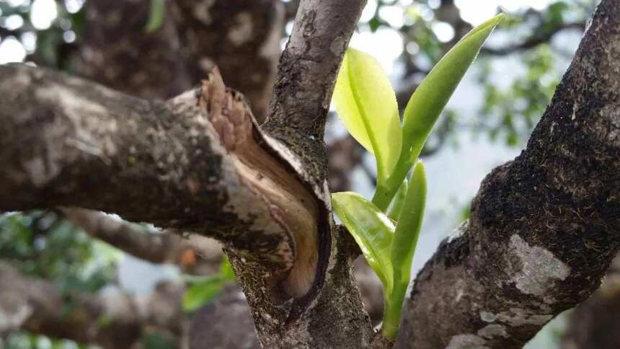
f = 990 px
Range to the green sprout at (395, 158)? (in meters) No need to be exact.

0.27 m.

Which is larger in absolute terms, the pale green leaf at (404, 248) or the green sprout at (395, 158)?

The green sprout.

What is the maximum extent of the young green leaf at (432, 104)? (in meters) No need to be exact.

0.06 m.

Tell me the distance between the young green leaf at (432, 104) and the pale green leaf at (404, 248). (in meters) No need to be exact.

0.04 m.

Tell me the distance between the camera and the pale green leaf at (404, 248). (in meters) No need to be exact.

0.26 m.

